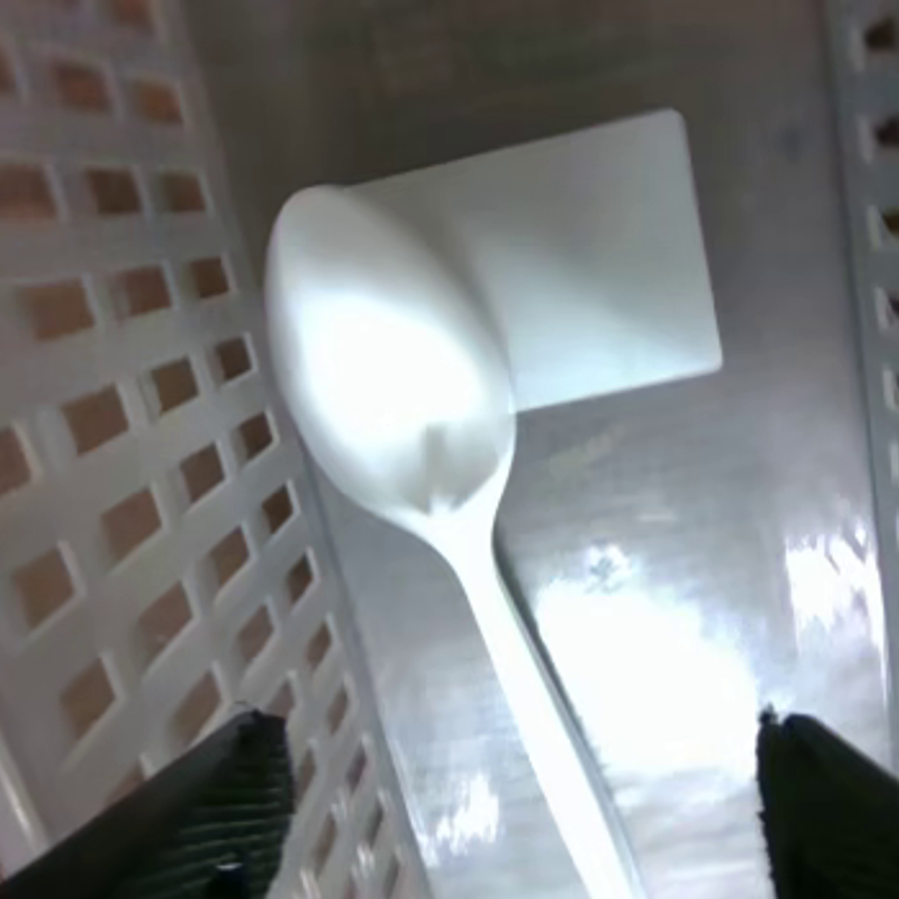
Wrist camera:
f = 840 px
- Moving a pointer rightward across the image, is the white handle at pixel 563,761 reached after the white plastic spoon at pixel 391,371?
- yes
- If the white handle at pixel 563,761 were pushed sideways until it fit snugly against the white plastic spoon at pixel 391,371, which way would it travel in the photo, left or right?
- left
